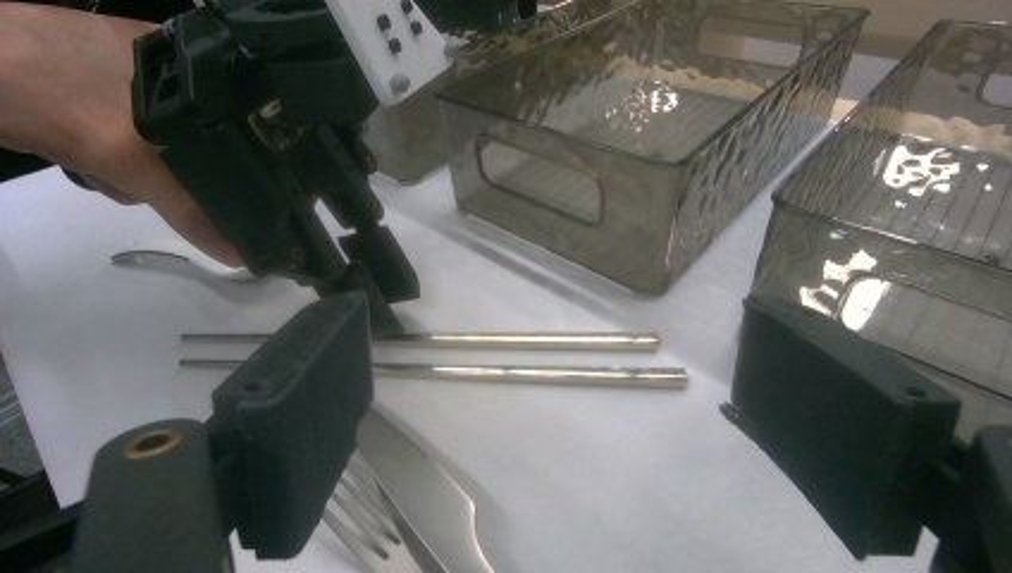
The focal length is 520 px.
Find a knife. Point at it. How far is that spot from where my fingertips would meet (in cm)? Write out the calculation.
Where the fingertips would meet: pixel (546, 316), depth ≈ 11.2 cm
Knife: pixel (433, 504), depth ≈ 17.6 cm
Ahead = object depth − fingertip depth = 17.6 − 11.2 = 6.4 cm
Right of the fingertips ≈ -3.3 cm
Down from the fingertips ≈ 6.8 cm
Straight-line distance = √(ahead² + right² + down²) = √(6.4² + (-3.3)² + 6.8²) = 9.9 cm
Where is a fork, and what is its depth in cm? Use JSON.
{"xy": [363, 521], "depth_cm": 18.8}
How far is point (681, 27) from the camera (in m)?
0.430
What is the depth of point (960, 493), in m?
0.060
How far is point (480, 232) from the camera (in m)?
0.320
